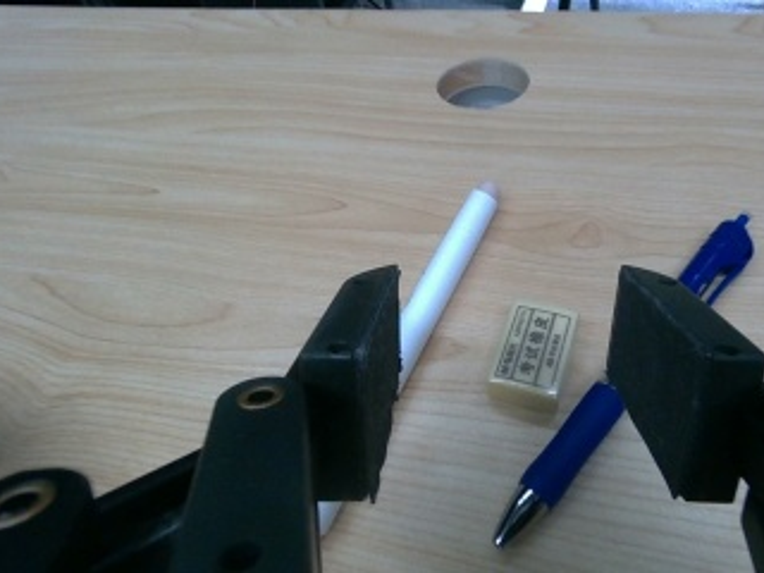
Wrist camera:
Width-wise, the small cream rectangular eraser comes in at 2.1 centimeters.
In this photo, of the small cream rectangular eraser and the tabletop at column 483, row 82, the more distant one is the tabletop.
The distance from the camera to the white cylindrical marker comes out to 18.7 centimeters.
